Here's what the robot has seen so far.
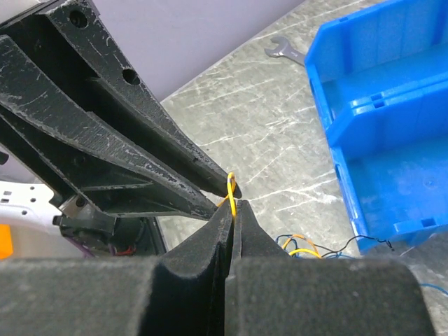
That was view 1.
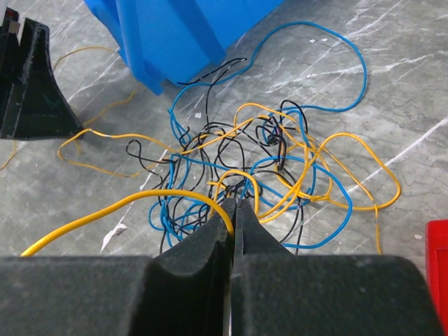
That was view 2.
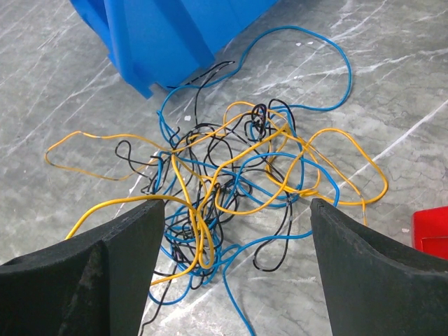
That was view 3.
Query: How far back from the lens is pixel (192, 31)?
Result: That's 25.8 centimetres.
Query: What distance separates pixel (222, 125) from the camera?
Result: Around 27.1 centimetres.
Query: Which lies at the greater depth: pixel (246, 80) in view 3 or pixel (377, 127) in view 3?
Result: Pixel (246, 80) in view 3 is more distant.
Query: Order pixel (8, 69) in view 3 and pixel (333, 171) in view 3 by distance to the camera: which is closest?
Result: Pixel (333, 171) in view 3 is in front.
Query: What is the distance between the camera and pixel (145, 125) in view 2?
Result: 31.1 centimetres or so.
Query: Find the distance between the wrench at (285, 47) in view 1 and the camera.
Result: The wrench at (285, 47) in view 1 sits about 59.2 centimetres away.
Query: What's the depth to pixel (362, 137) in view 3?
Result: Estimated at 21.7 centimetres.
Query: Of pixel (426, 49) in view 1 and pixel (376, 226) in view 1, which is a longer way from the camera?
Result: Pixel (426, 49) in view 1.
